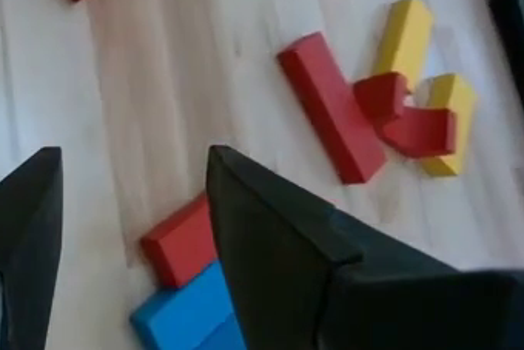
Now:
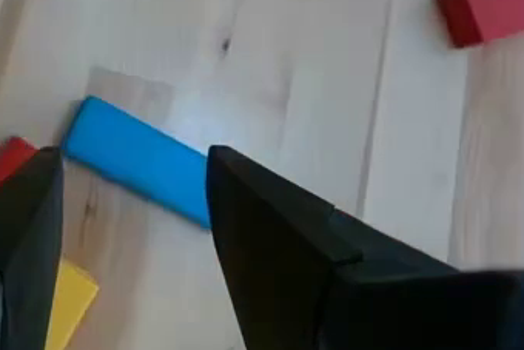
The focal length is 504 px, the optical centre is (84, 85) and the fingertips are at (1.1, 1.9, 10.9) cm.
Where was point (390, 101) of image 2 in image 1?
[24, 74]
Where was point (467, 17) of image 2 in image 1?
out of view
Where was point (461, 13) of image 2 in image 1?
out of view
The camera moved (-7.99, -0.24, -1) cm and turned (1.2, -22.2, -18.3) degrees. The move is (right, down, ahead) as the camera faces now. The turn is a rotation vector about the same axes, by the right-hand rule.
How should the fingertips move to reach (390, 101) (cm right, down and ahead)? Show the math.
Same point in image 1: (24, 74)
Lens distortion: small
With the camera's turn undone = (24, 74) rotated by (-1.2, 22.2, 18.3) degrees = (225, 97)
Disparity in x = 225 - 390 = -165 px
Pixels from centre = 225 - 84 = 141 px
Depth = (focal length * move right - pixels from centre * move ahead) / disparity = (504 * (-7.99) - 141 * (-1)) / (-165) = (-4026.96 - (-141)) / (-165) = -3885.96 / (-165) = 23.6 cm
Right of the camera ~ 14.5 cm
Down from the camera ~ 0.8 cm
Offset = (right, down, depth) - fingertips = (14.5, 0.8, 23.6) - (1.1, 1.9, 10.9) = (13.4, -1.1, 12.7) cm
Is that point where the fingertips would close? no
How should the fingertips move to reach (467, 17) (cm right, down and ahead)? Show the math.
Same point in image 1: out of view, so can't triangulate
Depth by eye ~ 23.1 cm
Right of the camera ~ 17.8 cm
Down from the camera ~ -3.2 cm
Offset = (right, down, depth) - fingertips = (17.8, -3.2, 23.1) - (1.1, 1.9, 10.9) = (16.7, -5.1, 12.2) cm
Is that point where the fingertips would close? no
